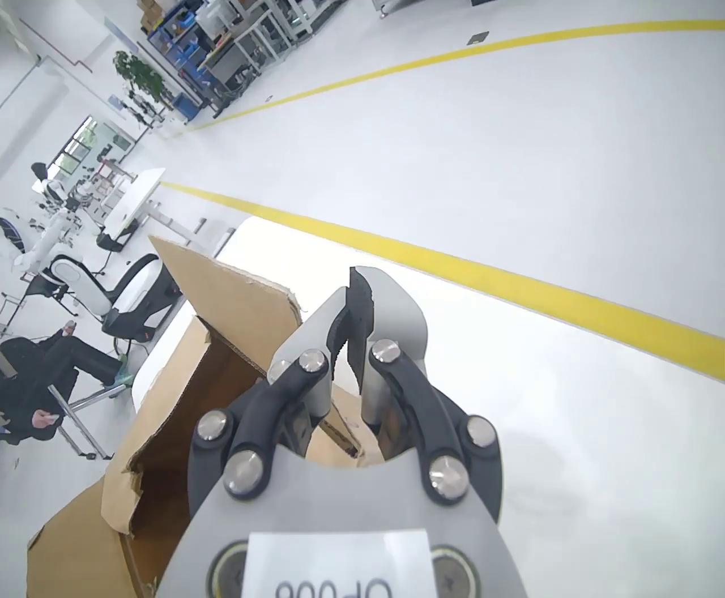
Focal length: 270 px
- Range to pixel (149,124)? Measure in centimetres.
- 497.9cm.
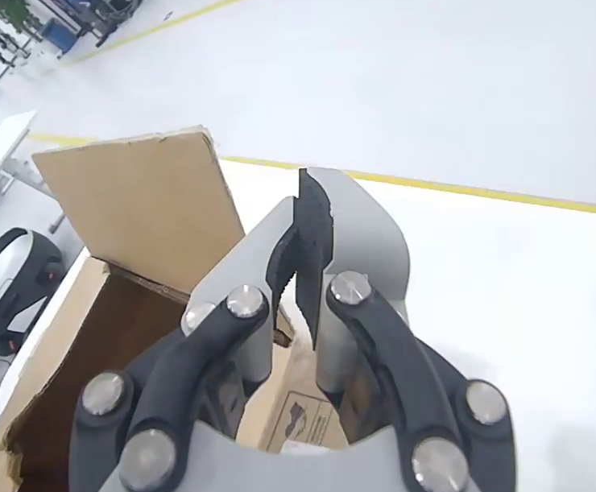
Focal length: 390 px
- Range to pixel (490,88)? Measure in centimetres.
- 110.8cm.
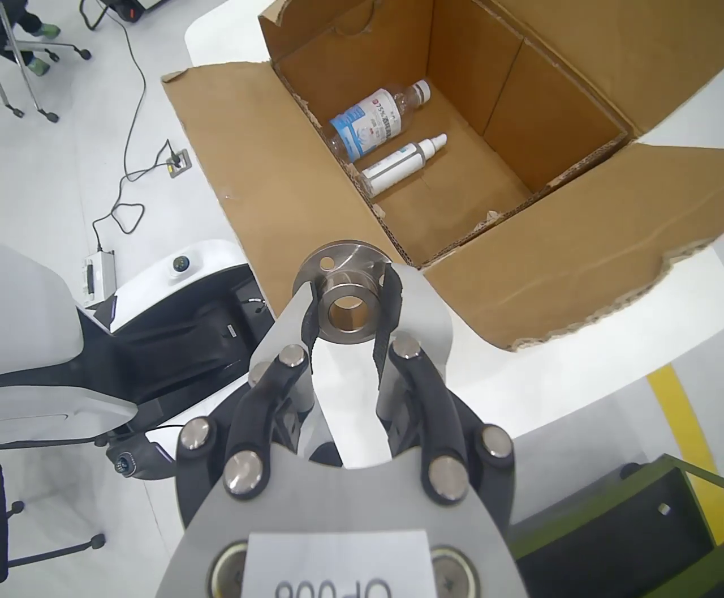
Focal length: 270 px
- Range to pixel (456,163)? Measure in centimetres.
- 40.3cm.
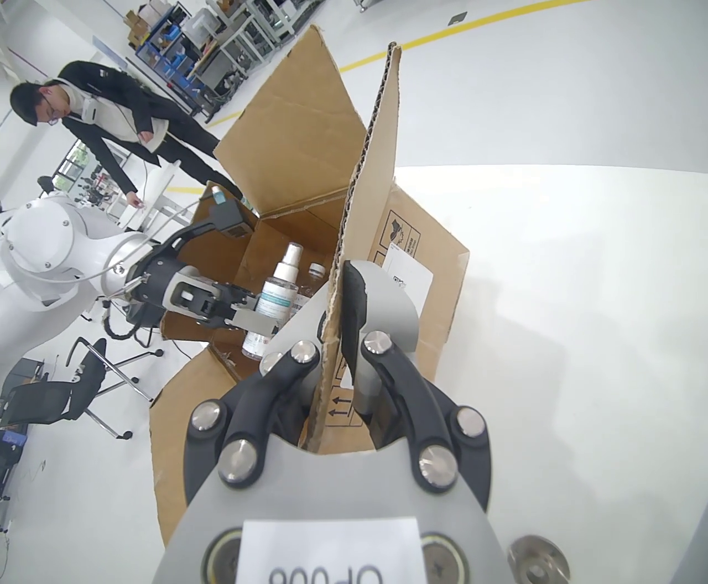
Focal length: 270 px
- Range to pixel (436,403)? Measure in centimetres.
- 6.8cm.
